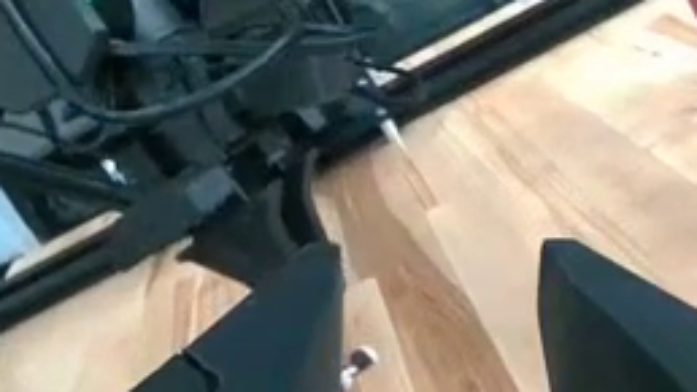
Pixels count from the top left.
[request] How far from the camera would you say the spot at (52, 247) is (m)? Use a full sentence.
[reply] The camera sees the spot at (52, 247) at a depth of 0.880 meters.
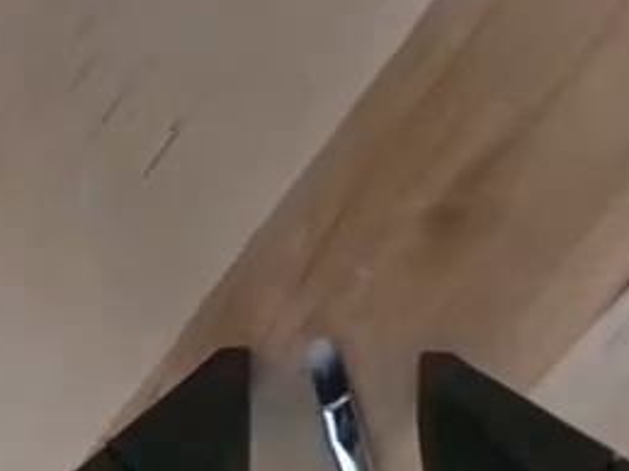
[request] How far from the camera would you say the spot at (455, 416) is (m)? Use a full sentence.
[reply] The camera sees the spot at (455, 416) at a depth of 0.088 meters.
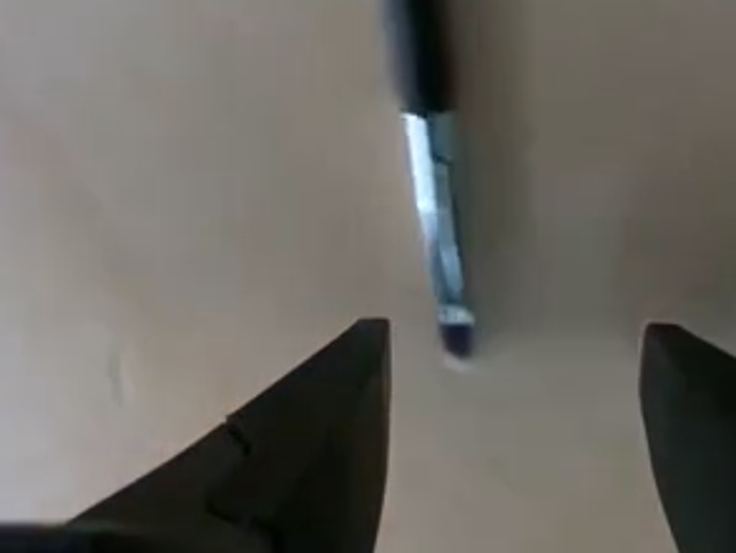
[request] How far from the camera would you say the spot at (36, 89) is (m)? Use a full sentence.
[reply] The camera sees the spot at (36, 89) at a depth of 0.114 meters.
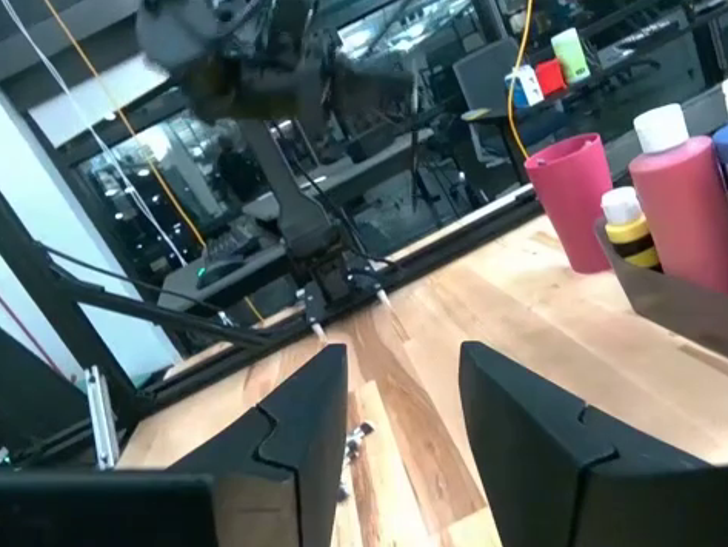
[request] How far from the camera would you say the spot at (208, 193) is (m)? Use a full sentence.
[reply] The camera sees the spot at (208, 193) at a depth of 3.919 meters.
